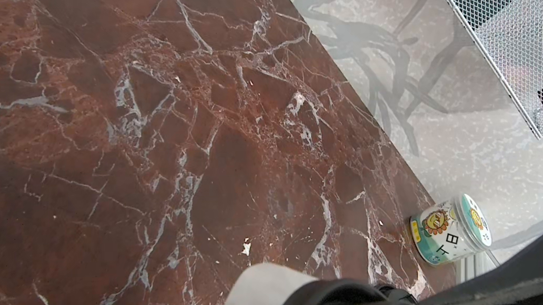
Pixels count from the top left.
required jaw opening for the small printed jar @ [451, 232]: 10.6 centimeters
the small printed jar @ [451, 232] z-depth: 50.5 centimeters
